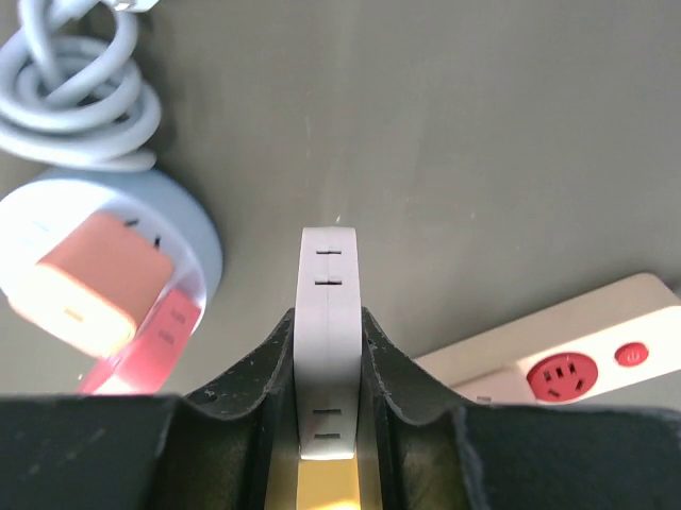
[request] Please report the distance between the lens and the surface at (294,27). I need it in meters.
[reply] I'd say 0.165 meters.
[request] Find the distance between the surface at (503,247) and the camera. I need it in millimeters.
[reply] 214 millimeters from the camera.
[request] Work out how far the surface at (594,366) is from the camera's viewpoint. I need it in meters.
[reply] I'd say 0.211 meters.
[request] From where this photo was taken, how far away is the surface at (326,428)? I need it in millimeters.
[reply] It's 108 millimeters away.
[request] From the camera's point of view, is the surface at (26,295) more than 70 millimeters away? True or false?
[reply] True.
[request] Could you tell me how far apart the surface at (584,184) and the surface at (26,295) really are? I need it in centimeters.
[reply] My estimate is 23.9 centimeters.
